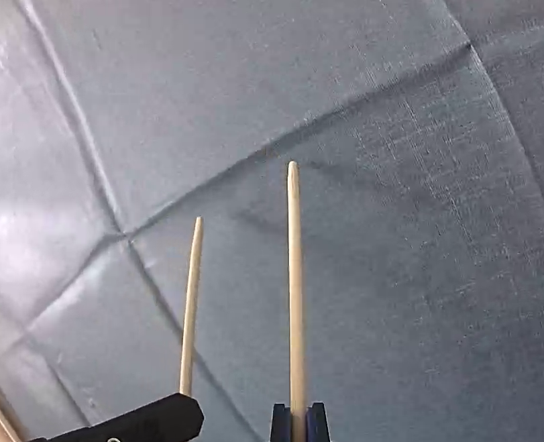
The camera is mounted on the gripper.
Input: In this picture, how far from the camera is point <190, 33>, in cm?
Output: 19.9
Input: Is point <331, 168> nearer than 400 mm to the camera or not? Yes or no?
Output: Yes.
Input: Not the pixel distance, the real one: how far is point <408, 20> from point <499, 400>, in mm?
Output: 186
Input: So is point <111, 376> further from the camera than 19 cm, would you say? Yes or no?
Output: Yes.
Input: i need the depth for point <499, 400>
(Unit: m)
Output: 0.171
